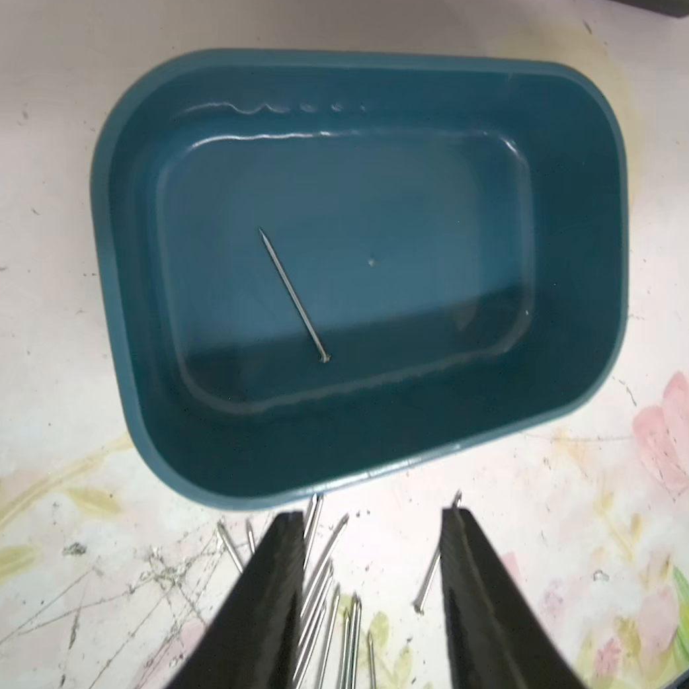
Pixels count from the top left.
Query: Verify: width of the teal storage box at (427,180) > 7 centimeters?
Result: Yes.
Query: What's the depth to the teal storage box at (427,180)? Reply in plain English.
Result: The depth of the teal storage box at (427,180) is 26.1 centimeters.
